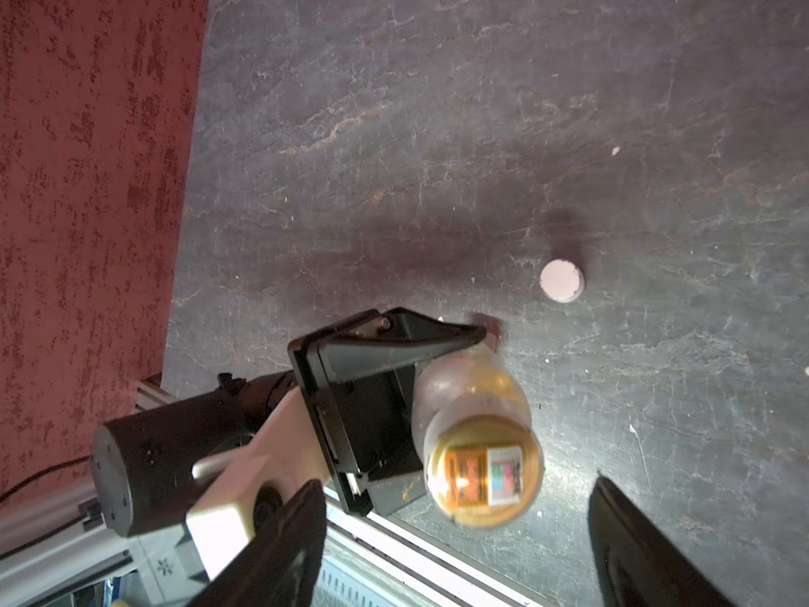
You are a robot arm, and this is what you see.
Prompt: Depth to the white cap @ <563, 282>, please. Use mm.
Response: About 284 millimeters from the camera.

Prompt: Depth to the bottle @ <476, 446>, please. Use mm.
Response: About 112 millimeters from the camera.

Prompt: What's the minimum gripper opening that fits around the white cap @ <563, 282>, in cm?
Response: Probably around 3.5 centimeters.

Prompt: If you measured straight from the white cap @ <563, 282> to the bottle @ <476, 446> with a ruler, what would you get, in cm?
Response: ~19.9 centimeters

